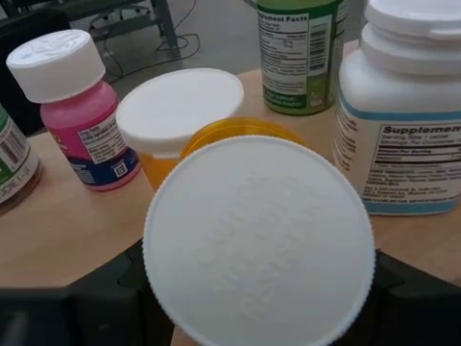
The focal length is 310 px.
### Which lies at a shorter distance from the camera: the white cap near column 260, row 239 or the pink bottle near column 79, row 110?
The white cap

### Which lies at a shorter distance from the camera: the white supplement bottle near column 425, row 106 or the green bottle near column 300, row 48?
The white supplement bottle

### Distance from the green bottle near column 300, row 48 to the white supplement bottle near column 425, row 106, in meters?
0.088 m

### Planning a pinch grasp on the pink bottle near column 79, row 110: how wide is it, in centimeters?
3.6 cm

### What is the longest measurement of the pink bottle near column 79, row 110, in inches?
3.2 in

